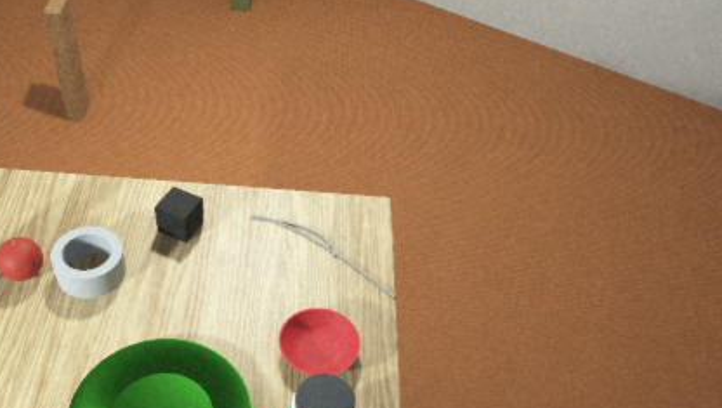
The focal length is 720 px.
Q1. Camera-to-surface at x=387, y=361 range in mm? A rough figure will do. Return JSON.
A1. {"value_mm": 1072}

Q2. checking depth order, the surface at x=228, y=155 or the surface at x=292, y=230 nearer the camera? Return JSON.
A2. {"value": "surface at x=292, y=230"}

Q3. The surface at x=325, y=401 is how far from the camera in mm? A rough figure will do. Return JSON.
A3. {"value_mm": 897}

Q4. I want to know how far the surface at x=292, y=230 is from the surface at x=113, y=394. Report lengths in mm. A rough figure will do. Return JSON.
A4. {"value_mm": 416}

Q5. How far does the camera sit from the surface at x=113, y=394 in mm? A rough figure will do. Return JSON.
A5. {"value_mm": 966}

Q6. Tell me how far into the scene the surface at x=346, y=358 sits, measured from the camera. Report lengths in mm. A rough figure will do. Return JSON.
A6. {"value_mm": 1053}

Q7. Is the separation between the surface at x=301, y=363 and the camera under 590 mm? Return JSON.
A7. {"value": false}

